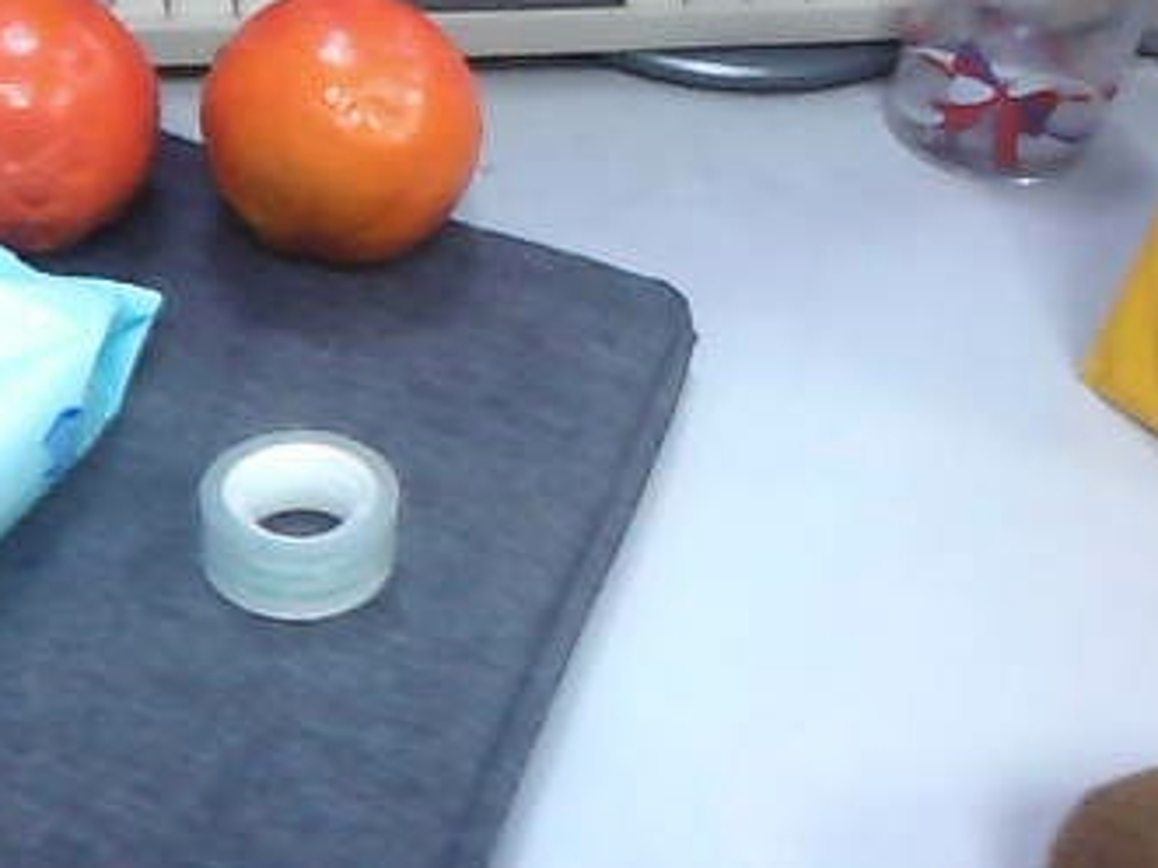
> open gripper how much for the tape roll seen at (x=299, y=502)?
4.4 centimeters or so.
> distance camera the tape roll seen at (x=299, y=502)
37.4 centimeters.
